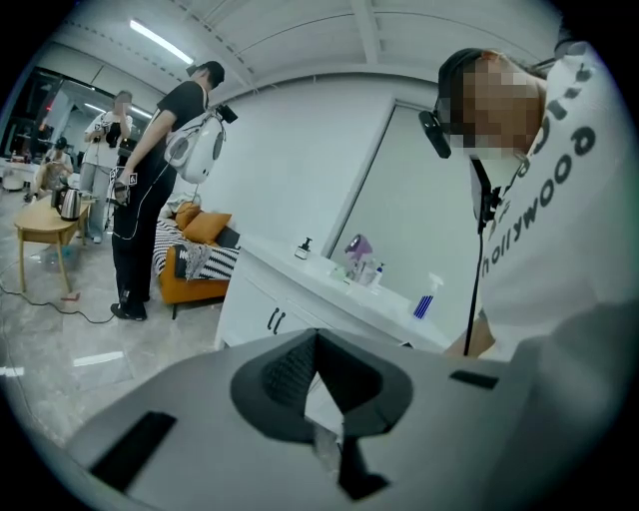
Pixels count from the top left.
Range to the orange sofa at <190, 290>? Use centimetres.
84.3 centimetres or so.
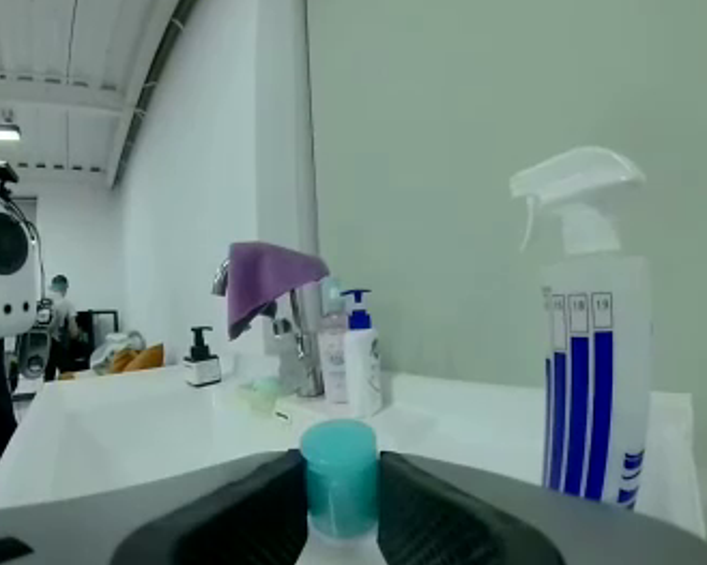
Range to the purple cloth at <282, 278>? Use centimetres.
50.2 centimetres or so.
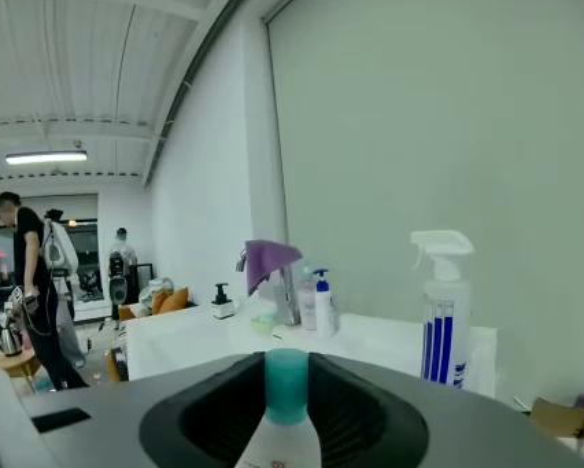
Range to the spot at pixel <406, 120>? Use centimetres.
57.0 centimetres or so.
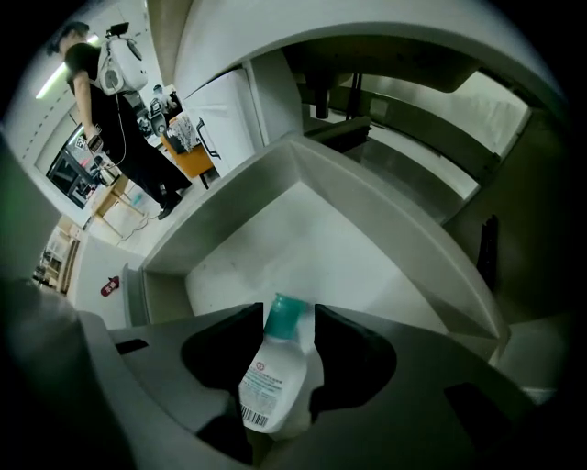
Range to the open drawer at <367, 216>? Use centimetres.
11.0 centimetres or so.
